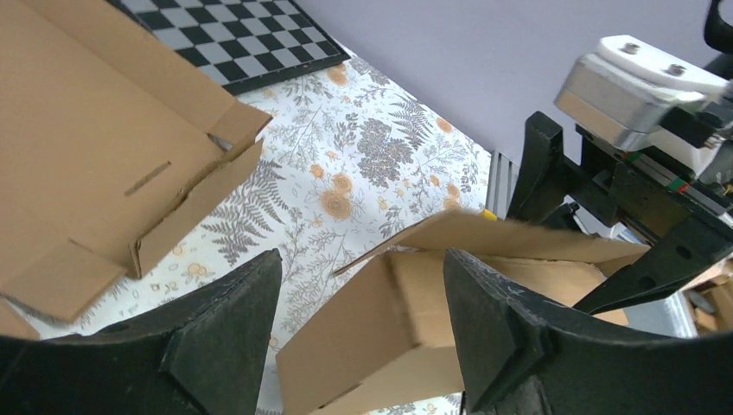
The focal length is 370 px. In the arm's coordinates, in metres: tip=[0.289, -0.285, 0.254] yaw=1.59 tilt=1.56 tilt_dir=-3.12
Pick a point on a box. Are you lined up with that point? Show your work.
Box: pixel (117, 172)
Going straight down, the gripper lands at: (230, 392)
Offset right in the image ≈ -0.155 m
Offset up in the image ≈ 0.179 m
Image right, in the arm's axes = (cos(yaw), sin(yaw)) = (cos(1.59), sin(1.59)) = (-0.019, 1.000)
Image up, in the arm's axes = (-sin(yaw), cos(yaw)) = (-1.000, -0.019)
Move = offset right × image right + offset up × image up = -0.155 × (-0.019, 1.000) + 0.179 × (-1.000, -0.019) = (-0.176, -0.158) m
New position = tip + move = (0.289, -0.285) + (-0.176, -0.158) = (0.113, -0.443) m
Distance to move = √((-0.176)² + (-0.158)²) = 0.237 m
Lined up (within 0.02 m)? 0.237 ≥ 0.02, so no
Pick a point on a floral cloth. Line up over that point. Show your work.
Floral cloth: pixel (370, 164)
Going straight down, the gripper lands at: (230, 392)
Offset right in the image ≈ 0.131 m
Offset up in the image ≈ 0.338 m
Image right, in the arm's axes = (cos(yaw), sin(yaw)) = (cos(1.59), sin(1.59)) = (-0.019, 1.000)
Image up, in the arm's axes = (-sin(yaw), cos(yaw)) = (-1.000, -0.019)
Move = offset right × image right + offset up × image up = 0.131 × (-0.019, 1.000) + 0.338 × (-1.000, -0.019) = (-0.340, 0.125) m
New position = tip + move = (0.289, -0.285) + (-0.340, 0.125) = (-0.051, -0.160) m
Distance to move = √((-0.340)² + 0.125²) = 0.362 m
Lined up before moving (within 0.02 m)? 0.362 ≥ 0.02, so no
